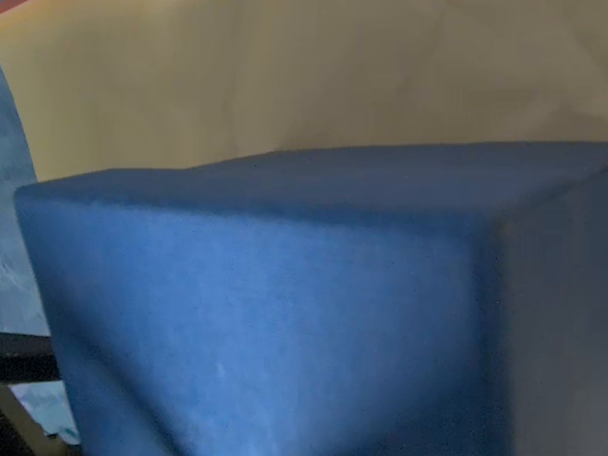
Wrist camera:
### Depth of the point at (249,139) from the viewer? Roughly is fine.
Approximately 8 inches.

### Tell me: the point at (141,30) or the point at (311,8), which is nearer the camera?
The point at (311,8) is closer to the camera.

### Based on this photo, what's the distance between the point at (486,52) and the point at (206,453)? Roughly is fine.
4 inches or so.

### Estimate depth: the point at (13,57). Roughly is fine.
The camera is 13 inches from the point at (13,57).

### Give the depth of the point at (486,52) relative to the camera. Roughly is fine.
Approximately 5 inches.

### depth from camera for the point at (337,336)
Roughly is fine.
Maybe 3 inches.

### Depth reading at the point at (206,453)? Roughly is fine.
4 inches or so.

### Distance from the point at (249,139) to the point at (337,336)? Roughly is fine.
The distance is about 5 inches.

